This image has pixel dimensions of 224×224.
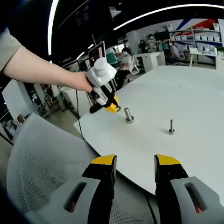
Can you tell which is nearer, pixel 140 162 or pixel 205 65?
pixel 140 162

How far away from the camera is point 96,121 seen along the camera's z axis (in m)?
0.523

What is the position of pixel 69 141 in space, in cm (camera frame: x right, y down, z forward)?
(-16.8, 11.2, 34.8)

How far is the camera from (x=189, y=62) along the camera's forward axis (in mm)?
3125

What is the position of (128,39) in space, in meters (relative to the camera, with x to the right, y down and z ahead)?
(0.670, -3.838, 4.163)

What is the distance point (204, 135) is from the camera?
7.96 inches

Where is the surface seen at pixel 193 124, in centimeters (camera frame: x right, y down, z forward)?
(28.3, 4.3, 26.0)

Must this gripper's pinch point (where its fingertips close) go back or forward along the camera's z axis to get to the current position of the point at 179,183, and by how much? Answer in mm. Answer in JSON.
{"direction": "back", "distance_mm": 80}

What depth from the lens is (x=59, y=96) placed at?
3.065 m

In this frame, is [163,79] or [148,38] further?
[148,38]

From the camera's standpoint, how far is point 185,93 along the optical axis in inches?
16.33

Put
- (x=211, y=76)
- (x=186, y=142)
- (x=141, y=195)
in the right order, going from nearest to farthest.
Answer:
(x=141, y=195)
(x=186, y=142)
(x=211, y=76)

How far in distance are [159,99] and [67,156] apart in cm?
48.4

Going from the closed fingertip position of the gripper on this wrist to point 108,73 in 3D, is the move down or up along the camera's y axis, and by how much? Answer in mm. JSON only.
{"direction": "up", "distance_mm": 162}

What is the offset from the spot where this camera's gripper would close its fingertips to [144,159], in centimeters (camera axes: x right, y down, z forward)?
(5.5, 8.4, 13.0)

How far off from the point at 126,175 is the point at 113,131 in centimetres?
20.2

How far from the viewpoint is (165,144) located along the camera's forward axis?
26.0 cm

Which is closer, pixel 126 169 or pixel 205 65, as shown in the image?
pixel 126 169

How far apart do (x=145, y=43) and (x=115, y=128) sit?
16.905 ft

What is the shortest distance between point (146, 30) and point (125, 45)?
4.816 feet

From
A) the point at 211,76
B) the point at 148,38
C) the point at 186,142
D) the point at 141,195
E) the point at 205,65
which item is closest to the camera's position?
the point at 141,195

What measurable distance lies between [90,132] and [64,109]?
3312mm

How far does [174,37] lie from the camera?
319.8 centimetres

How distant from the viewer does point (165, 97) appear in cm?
45.7

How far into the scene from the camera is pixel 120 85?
105.11 inches

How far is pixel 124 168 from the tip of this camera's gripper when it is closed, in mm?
173

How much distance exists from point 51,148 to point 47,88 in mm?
4213
